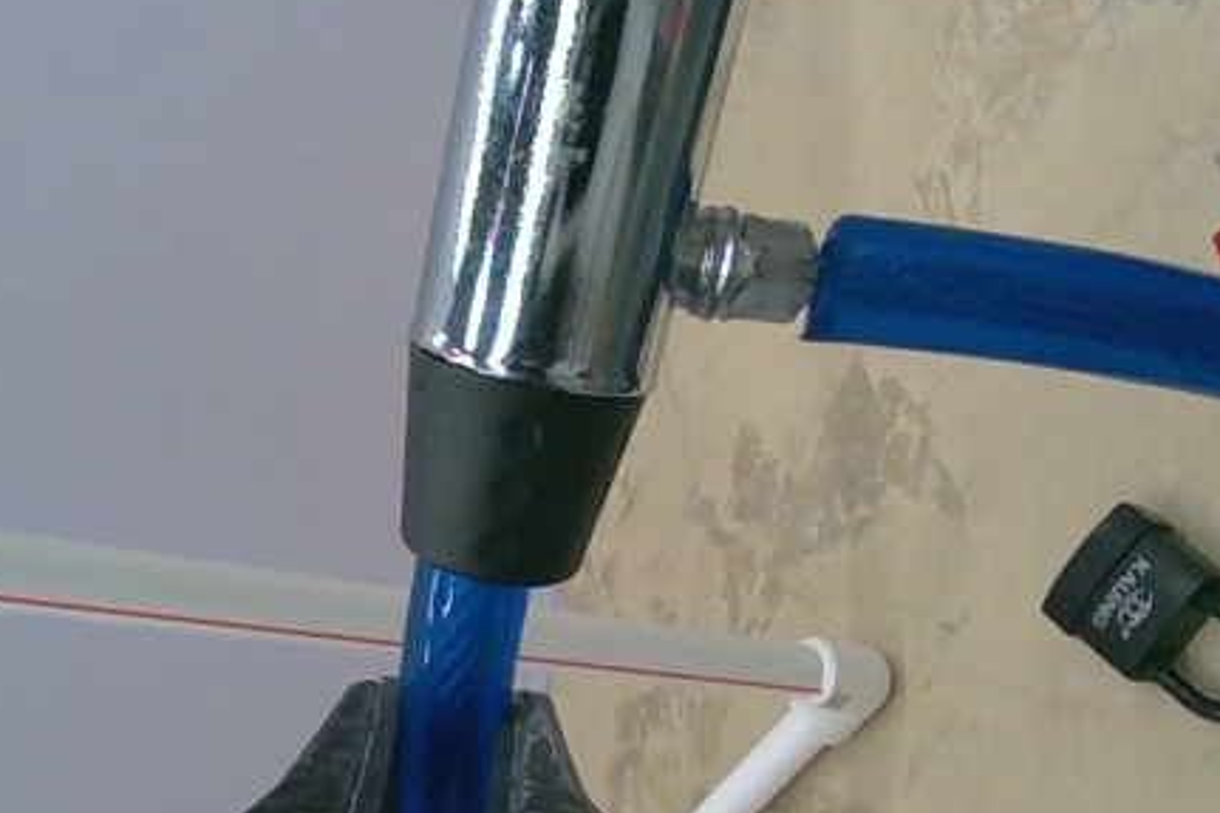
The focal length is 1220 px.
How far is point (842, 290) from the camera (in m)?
0.116
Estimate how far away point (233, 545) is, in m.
0.768
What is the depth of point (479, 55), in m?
0.106
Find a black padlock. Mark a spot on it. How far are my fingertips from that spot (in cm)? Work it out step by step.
Where the fingertips would meet: at (454, 715), depth ≈ 14.8 cm
Black padlock: at (1139, 590), depth ≈ 46.6 cm
Forward = object depth - fingertip depth = 46.6 - 14.8 = 31.8 cm
Right of the fingertips ≈ 24.7 cm
Down from the fingertips ≈ 0.5 cm
Total distance = √(forward² + right² + down²) = √(31.8² + 24.7² + 0.5²) = 40.3 cm
